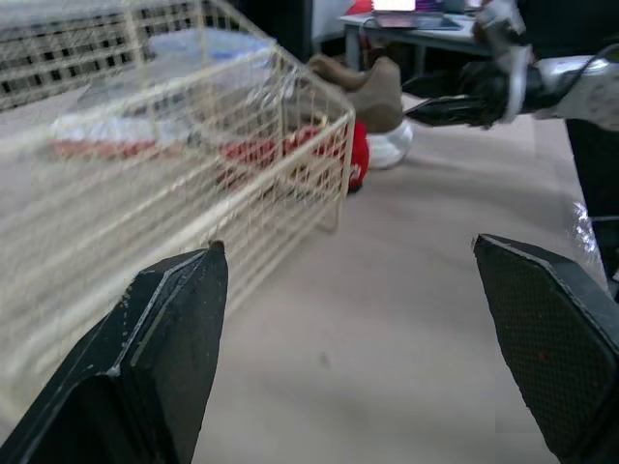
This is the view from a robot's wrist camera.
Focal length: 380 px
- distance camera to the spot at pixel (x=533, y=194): 39.4 centimeters
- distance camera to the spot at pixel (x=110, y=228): 30.6 centimeters
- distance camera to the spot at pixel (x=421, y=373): 22.1 centimeters
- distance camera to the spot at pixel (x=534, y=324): 7.4 centimeters
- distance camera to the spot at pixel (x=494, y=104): 36.9 centimeters
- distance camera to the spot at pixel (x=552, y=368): 6.9 centimeters
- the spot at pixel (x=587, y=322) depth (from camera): 6.0 centimeters
